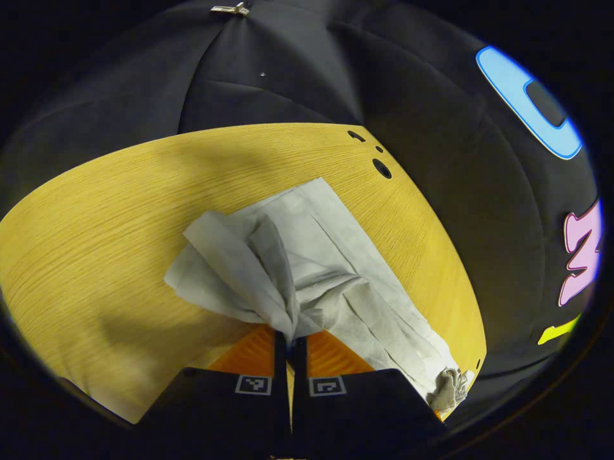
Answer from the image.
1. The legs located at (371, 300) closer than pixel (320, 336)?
no
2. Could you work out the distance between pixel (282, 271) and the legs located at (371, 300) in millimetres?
89 millimeters
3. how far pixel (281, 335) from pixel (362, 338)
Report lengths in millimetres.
84 millimeters
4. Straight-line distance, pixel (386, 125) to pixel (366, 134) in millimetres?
55 millimeters
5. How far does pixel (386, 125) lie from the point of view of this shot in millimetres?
382 millimeters
